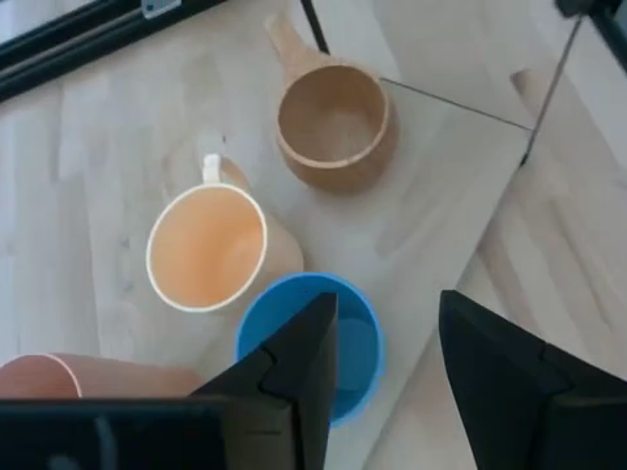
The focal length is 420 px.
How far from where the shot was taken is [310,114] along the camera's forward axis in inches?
13.38

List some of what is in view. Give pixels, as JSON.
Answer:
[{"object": "blue cup", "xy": [357, 342]}]

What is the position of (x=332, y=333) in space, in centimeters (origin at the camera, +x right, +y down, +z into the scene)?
(0.4, 2.0, 8.6)

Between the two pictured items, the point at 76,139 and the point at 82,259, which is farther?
the point at 76,139

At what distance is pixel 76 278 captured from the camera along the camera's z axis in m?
0.470

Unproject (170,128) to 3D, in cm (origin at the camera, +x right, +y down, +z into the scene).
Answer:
(-16.1, -12.1, 49.7)

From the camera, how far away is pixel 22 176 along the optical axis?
0.541 m

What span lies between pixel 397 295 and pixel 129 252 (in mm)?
293

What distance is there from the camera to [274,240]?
0.280m

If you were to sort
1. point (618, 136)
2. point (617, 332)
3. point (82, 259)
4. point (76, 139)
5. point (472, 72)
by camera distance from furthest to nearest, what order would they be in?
point (76, 139) > point (82, 259) > point (472, 72) > point (618, 136) > point (617, 332)

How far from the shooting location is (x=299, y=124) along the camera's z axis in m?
0.333

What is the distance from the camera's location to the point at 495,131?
0.333 m

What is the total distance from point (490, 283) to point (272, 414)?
1.080 ft

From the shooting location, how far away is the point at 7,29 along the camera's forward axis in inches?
24.71

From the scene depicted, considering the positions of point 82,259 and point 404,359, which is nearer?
point 404,359

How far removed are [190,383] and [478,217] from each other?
0.846 feet

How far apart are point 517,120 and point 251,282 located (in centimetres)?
28.7

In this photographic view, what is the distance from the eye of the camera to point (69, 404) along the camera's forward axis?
37 millimetres
